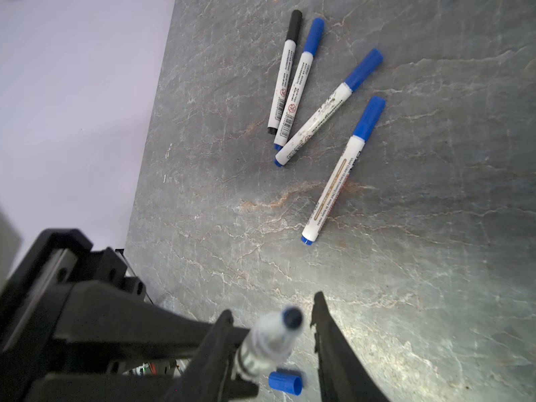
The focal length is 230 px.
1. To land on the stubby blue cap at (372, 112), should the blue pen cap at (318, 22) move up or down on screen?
down
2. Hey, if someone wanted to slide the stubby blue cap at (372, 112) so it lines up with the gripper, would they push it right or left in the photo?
left
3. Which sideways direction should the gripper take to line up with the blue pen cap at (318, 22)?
right
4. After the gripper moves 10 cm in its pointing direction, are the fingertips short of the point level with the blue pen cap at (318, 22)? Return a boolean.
true
